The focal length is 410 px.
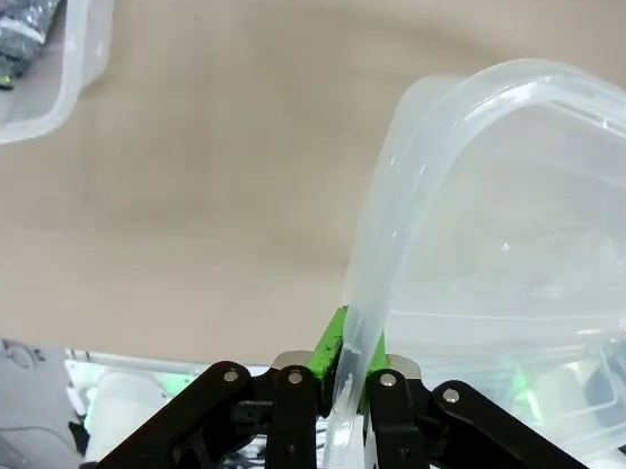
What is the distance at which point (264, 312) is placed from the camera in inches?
15.36

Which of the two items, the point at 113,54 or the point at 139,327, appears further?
the point at 139,327

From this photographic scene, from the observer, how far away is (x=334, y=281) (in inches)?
14.88

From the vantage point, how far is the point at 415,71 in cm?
29.0

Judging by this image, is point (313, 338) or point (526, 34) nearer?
point (526, 34)

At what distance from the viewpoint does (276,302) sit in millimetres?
385

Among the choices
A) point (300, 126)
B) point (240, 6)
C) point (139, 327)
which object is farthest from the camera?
point (139, 327)

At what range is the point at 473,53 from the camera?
283 mm

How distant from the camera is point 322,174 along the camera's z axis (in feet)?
1.069

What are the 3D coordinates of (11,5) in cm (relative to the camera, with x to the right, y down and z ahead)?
(-21.3, -15.9, 19.6)

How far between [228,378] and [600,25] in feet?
1.300

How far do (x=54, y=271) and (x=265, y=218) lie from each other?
22.3 centimetres

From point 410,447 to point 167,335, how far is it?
1.187 ft

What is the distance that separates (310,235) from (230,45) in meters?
0.169

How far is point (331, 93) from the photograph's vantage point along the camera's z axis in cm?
29.4

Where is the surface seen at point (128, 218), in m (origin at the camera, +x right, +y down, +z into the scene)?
(-0.161, -0.014, 0.331)

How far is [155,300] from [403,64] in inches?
12.04

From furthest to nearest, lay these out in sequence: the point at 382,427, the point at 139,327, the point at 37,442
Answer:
the point at 37,442 > the point at 139,327 > the point at 382,427

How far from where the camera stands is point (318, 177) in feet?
1.073

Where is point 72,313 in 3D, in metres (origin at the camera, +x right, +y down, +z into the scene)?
(-0.255, 0.084, 0.377)

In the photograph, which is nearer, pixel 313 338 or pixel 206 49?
pixel 206 49

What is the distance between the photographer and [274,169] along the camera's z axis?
321 millimetres

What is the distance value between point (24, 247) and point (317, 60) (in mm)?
326
